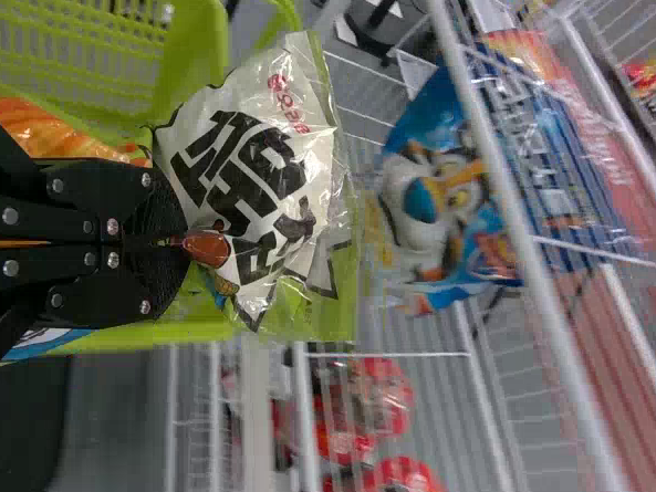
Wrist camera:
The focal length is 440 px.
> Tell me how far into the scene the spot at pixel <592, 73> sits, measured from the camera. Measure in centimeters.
~46.7cm
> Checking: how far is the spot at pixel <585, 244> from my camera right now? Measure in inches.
~15.2in
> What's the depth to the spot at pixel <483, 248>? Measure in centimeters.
~42.2cm
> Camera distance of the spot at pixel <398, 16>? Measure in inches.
~94.7in
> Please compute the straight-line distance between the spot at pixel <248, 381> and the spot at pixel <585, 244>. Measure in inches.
~19.2in
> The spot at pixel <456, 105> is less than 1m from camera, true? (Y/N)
Y
